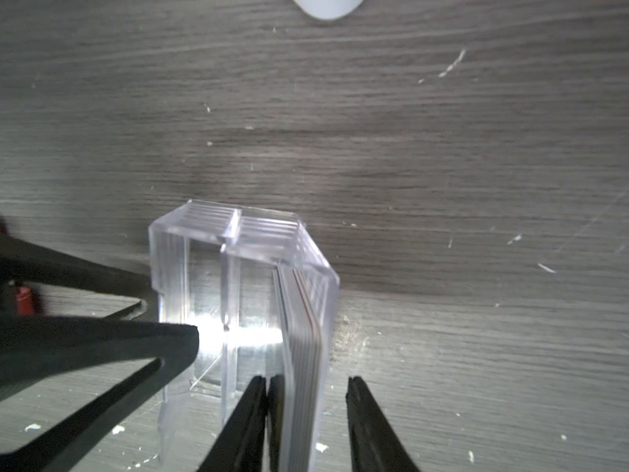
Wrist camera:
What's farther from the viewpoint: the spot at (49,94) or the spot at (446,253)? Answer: The spot at (49,94)
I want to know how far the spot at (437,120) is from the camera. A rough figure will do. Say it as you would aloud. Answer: Four inches
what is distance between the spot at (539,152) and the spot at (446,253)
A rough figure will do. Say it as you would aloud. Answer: Two inches
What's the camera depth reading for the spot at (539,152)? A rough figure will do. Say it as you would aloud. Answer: Four inches
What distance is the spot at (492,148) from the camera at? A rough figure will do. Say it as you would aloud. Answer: Four inches
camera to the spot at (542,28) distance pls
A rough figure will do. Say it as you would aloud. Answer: Four inches
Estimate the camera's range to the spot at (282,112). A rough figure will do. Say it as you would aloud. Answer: Five inches
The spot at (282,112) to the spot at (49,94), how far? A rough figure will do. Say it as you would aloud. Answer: Five inches
